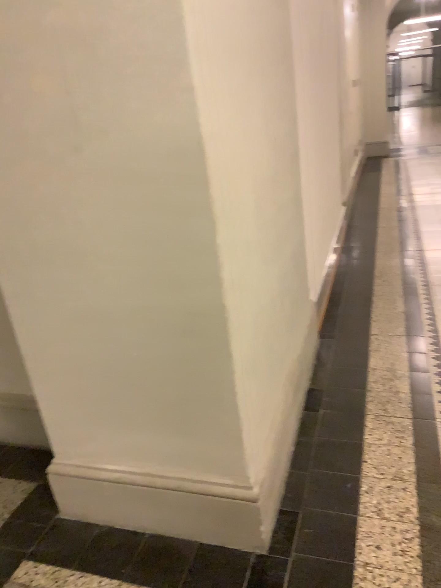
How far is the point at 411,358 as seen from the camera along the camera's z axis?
2672mm

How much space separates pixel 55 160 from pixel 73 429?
37.1 inches

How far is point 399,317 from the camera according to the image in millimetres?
3123

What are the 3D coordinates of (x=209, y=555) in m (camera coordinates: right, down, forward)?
(-0.04, 0.91, 1.66)

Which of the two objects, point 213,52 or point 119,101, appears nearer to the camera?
point 119,101

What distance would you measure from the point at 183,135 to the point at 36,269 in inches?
25.1

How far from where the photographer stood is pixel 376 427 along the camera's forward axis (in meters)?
2.14

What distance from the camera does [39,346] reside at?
1628 mm

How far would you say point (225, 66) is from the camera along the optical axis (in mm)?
1555

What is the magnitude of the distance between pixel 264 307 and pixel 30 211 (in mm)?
999

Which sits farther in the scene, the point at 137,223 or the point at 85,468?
the point at 85,468

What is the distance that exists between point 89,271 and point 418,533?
140cm

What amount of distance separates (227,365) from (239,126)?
0.84 meters

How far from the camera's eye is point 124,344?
1.52m

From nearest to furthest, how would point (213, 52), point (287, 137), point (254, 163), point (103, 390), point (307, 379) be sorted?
point (213, 52), point (103, 390), point (254, 163), point (307, 379), point (287, 137)

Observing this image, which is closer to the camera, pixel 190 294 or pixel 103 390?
pixel 190 294

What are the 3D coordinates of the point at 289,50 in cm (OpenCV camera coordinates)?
(42, -142, 293)

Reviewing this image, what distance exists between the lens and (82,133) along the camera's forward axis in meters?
1.28

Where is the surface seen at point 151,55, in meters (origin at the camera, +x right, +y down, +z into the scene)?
(-0.16, -0.55, 1.15)

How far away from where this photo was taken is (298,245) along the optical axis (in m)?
2.99

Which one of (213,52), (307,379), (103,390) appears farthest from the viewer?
(307,379)

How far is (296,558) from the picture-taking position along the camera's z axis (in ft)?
5.29

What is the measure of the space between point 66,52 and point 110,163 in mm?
278
